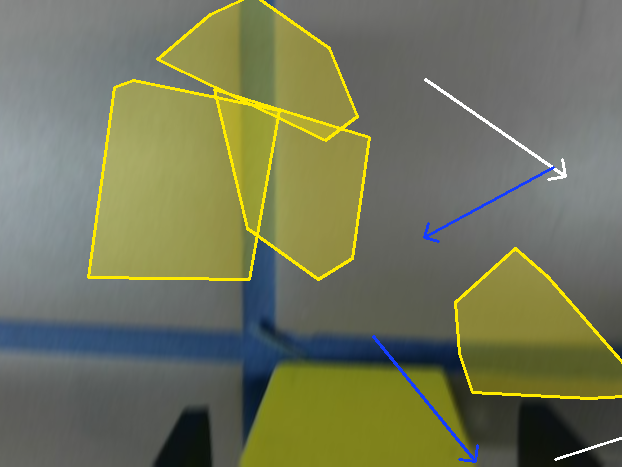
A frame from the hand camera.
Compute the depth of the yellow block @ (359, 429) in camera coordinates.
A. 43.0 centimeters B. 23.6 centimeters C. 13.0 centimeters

C

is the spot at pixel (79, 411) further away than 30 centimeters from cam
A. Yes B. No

B

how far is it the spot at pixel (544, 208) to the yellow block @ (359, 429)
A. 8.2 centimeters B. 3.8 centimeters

A

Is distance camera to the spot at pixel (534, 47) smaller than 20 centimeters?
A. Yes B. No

A

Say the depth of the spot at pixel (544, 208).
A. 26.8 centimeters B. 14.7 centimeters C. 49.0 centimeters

B

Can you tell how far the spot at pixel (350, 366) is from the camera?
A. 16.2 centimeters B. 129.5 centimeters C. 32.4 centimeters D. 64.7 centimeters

A

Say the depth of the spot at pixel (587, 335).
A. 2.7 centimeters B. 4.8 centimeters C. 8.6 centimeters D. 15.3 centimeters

D

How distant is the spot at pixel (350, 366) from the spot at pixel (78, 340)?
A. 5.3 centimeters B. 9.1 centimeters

B

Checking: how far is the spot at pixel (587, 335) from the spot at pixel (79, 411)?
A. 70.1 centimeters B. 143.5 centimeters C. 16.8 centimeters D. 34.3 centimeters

C

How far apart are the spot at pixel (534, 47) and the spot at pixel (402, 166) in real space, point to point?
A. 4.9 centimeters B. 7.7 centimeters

A

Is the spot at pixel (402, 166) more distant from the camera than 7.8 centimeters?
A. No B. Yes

B

